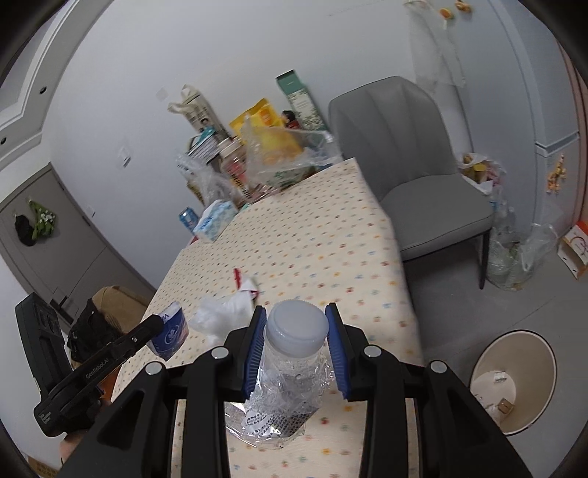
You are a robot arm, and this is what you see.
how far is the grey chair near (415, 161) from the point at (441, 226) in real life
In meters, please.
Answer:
0.373 m.
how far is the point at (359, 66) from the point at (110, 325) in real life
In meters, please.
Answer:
1.499 m.
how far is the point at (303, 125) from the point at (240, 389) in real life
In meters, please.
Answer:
0.988 m.
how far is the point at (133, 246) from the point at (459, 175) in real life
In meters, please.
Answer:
2.148 m.
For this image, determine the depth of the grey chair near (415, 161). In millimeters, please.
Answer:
823 mm.
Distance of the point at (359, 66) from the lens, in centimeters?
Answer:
71.3 cm.
